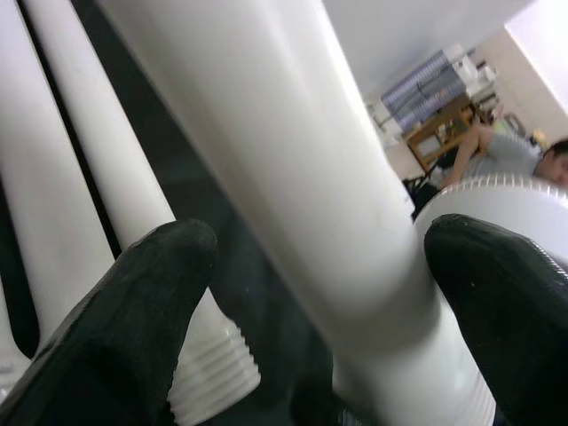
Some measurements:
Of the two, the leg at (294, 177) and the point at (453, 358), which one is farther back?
the point at (453, 358)
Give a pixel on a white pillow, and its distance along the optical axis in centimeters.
no white pillow in view
